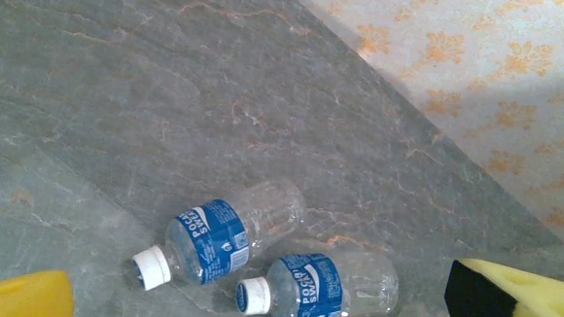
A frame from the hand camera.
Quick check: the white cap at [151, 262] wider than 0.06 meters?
no
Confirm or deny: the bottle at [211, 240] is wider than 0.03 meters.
yes
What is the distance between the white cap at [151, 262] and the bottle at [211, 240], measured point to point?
0.050 meters
